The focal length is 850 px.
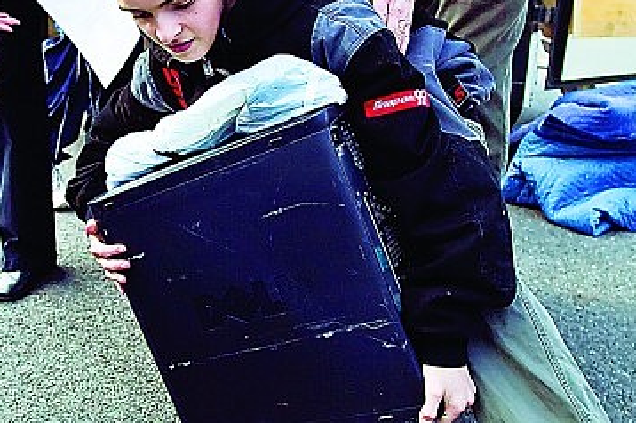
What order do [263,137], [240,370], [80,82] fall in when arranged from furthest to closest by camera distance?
1. [80,82]
2. [240,370]
3. [263,137]

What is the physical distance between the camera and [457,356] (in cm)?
115

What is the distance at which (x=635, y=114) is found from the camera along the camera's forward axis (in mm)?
2843

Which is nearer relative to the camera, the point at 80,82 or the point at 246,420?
the point at 246,420

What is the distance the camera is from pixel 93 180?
1.37 meters

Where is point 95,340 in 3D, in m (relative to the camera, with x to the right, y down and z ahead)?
(-0.47, 0.27, 1.74)

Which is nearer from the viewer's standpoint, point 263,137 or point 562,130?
point 263,137

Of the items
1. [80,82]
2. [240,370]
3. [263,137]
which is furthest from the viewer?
[80,82]

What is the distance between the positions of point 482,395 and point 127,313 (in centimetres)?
93

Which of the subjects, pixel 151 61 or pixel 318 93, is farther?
pixel 151 61

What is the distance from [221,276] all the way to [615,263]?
1509 mm

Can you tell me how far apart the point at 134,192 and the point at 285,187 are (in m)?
0.22

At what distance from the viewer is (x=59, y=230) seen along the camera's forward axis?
2.44 m

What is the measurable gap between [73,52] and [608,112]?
5.46ft

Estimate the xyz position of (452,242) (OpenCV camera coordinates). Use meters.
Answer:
(0.17, 0.04, 1.12)

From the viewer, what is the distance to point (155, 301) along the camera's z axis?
121 centimetres

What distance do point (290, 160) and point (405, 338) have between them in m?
0.28

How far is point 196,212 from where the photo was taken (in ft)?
3.66

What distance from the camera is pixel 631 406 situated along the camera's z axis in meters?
1.62

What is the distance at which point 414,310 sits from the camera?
3.71 feet

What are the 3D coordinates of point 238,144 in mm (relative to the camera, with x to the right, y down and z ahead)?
(-100, -84, 1060)

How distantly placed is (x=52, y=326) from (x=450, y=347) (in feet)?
3.27

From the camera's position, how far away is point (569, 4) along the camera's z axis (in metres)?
3.29
